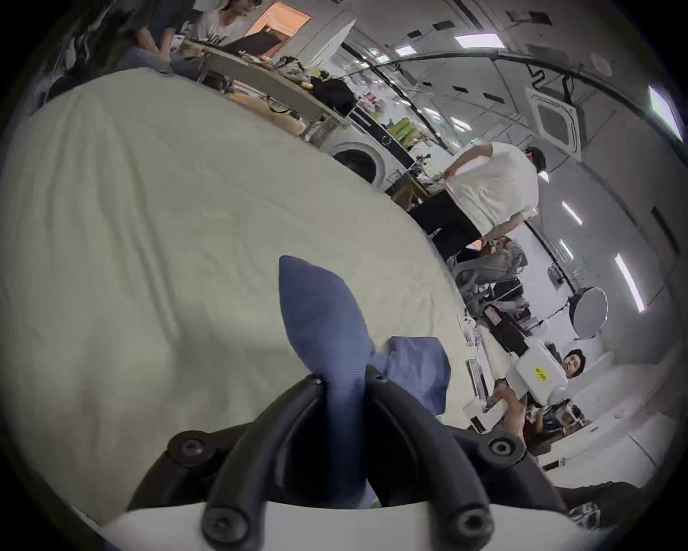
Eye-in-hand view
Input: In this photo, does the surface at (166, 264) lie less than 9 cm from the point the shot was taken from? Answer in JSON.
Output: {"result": false}
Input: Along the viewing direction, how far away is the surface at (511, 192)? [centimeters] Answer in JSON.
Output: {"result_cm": 99.2}
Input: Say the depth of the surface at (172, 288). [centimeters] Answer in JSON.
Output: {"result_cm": 16.5}
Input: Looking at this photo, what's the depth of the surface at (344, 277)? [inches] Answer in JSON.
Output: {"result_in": 15.1}
